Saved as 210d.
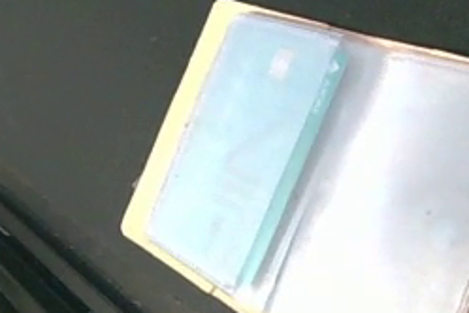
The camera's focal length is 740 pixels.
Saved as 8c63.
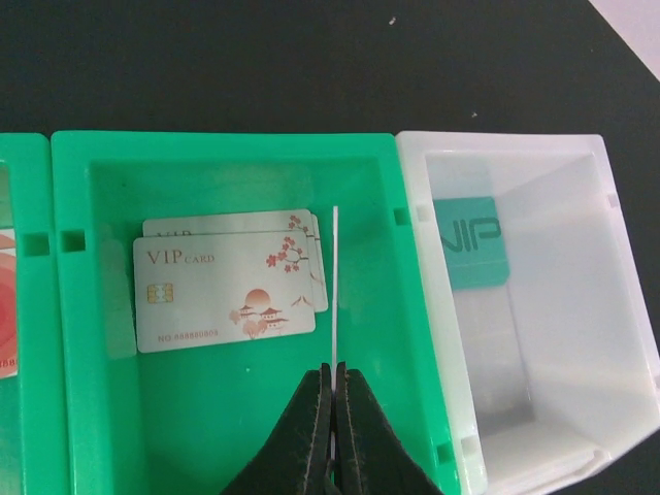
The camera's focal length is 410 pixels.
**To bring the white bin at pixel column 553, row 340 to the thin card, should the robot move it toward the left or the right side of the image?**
Left

